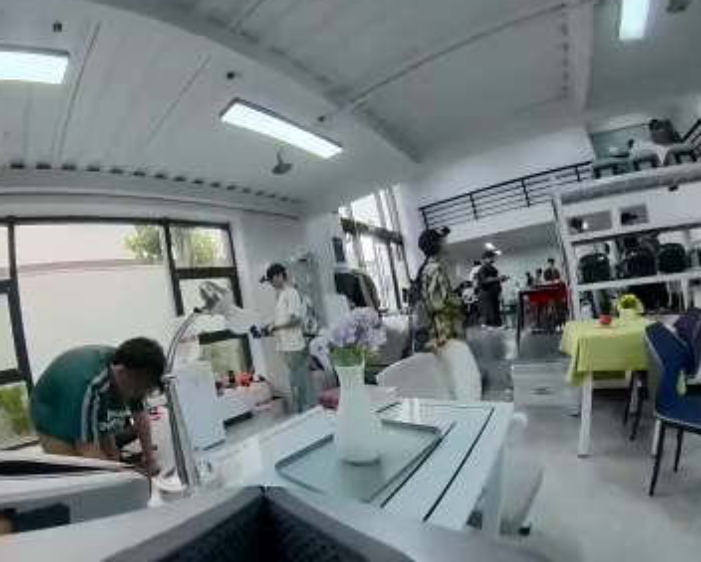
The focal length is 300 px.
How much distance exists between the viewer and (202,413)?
90.30 inches

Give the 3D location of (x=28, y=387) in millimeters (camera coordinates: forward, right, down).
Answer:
(1498, -2651, 764)

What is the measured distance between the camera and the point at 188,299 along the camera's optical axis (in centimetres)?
301.2

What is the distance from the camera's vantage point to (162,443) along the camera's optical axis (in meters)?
1.843

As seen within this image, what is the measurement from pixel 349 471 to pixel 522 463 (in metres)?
0.984

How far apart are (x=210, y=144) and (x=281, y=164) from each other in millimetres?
692

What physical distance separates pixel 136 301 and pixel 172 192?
3.935 ft

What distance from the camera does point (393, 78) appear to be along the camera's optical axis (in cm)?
216.7

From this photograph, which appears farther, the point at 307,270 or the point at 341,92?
the point at 307,270

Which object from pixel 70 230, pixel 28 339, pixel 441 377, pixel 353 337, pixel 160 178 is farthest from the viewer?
pixel 160 178

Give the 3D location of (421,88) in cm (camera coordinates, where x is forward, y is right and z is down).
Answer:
(249.8, 64.3, -162.5)

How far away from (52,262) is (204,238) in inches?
67.32

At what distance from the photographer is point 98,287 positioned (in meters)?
2.258

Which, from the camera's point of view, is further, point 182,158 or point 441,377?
point 182,158

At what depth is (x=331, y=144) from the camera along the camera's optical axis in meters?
2.467

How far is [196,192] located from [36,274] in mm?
1817

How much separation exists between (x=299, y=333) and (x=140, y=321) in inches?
64.75

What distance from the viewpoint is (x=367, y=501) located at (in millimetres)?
410

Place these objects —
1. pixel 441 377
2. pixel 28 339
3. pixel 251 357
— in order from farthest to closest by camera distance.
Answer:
pixel 251 357, pixel 28 339, pixel 441 377

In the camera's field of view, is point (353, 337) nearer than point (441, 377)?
Yes

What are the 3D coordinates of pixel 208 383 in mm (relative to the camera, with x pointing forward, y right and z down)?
(2428, -1291, 920)

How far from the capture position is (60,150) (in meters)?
1.689

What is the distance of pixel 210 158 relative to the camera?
270.5cm
